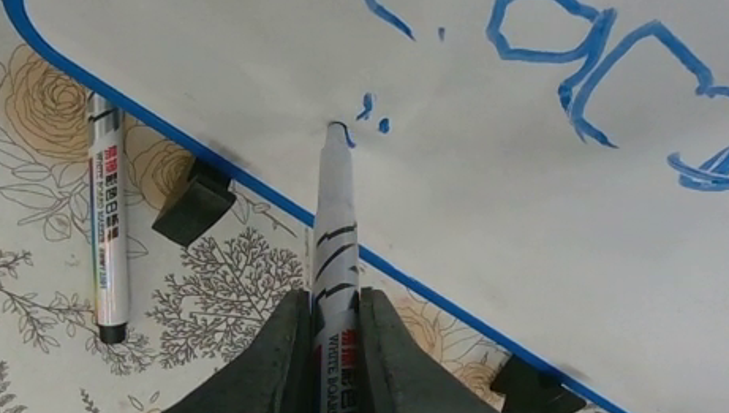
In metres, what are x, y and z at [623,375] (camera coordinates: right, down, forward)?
(0.096, 0.063, 0.257)

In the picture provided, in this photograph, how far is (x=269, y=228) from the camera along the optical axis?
0.775 feet

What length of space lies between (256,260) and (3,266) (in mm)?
82

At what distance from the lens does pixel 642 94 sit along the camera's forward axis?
14.4 cm

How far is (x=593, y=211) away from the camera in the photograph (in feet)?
0.59

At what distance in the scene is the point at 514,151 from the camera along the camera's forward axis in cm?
16.8

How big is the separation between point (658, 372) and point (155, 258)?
18.3cm

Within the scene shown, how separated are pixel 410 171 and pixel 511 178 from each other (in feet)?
0.09

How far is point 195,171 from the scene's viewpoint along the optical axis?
0.667 ft

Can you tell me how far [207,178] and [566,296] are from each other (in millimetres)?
118

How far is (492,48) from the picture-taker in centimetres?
14.3

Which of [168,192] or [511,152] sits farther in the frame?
[168,192]

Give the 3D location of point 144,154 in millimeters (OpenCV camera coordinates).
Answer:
(-71, -17, 218)

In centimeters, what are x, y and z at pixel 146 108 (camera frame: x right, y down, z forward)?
(-6.1, -2.7, 18.8)

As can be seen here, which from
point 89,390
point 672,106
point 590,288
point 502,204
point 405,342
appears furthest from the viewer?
point 89,390

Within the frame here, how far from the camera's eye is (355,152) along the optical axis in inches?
7.24

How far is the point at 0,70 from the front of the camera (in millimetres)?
200

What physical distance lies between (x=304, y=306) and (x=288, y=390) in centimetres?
4.2

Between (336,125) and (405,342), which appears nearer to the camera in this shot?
(405,342)

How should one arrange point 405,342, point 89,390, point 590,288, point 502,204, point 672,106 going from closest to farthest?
point 405,342 < point 672,106 < point 502,204 < point 590,288 < point 89,390

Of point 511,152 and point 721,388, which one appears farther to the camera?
point 721,388

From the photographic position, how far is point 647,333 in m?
0.23

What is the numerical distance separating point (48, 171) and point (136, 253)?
38 mm
